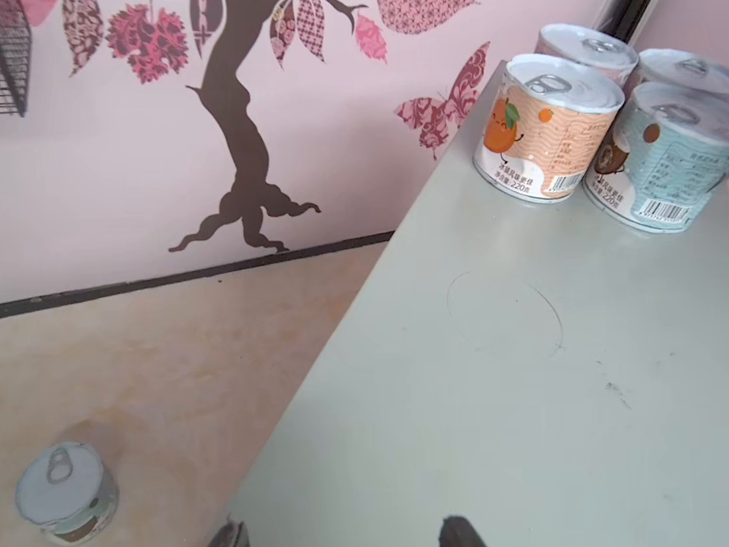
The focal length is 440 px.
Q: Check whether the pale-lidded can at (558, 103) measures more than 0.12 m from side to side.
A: no
